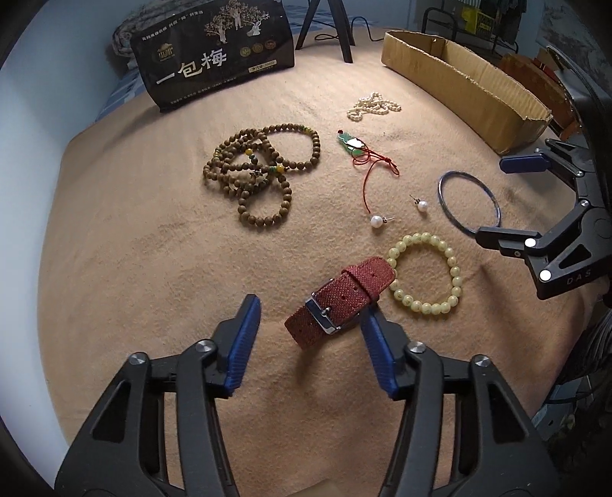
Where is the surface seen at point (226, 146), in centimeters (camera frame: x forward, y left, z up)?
(21.5, 8.0, 9.5)

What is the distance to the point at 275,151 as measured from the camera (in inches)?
8.04

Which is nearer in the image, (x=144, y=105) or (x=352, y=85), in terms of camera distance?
(x=352, y=85)

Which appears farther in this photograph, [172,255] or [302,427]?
[172,255]

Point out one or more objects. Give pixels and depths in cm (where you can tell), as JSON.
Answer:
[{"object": "pearl necklace", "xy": [373, 105]}, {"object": "pale yellow bead bracelet", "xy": [425, 279]}, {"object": "red fabric watch strap", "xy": [340, 302], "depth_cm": 10.0}]

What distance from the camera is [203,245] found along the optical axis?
17.3 centimetres

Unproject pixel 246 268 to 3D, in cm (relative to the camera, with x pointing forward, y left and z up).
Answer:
(16.3, 4.3, -1.9)

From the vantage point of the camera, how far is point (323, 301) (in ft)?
0.333

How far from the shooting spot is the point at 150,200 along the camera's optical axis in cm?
19.9

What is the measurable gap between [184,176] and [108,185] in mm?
135

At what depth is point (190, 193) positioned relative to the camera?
0.649 feet

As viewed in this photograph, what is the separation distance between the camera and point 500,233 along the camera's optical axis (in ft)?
0.409

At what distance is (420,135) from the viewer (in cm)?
21.4

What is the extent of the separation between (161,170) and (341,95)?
234 millimetres

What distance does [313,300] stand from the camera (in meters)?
0.103

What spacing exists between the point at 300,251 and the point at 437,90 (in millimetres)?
286

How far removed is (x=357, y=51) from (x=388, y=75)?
0.453 feet

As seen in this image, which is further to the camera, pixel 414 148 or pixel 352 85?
pixel 352 85
